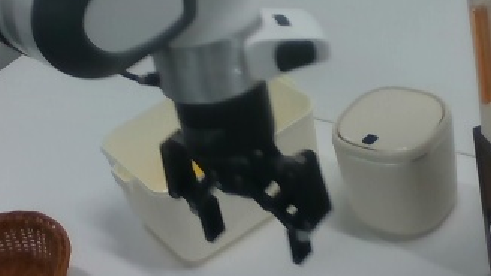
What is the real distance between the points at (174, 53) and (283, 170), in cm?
13.3
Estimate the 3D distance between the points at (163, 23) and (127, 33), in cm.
2.6
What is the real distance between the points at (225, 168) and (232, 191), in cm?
2.2
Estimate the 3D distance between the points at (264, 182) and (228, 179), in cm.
3.6
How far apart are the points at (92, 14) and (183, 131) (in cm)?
16.9
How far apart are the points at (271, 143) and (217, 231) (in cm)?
13.5
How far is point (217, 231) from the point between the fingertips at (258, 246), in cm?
4.3
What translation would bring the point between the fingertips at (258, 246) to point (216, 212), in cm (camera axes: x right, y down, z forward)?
-3.7, -2.7, 1.7
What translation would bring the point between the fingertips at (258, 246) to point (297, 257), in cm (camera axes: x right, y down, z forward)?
3.2, 0.2, -3.9
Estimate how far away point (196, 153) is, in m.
0.700
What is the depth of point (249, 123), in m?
0.684
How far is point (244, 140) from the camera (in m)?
0.687
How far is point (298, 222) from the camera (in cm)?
72.1
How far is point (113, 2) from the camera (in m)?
0.563
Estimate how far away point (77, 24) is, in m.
0.557
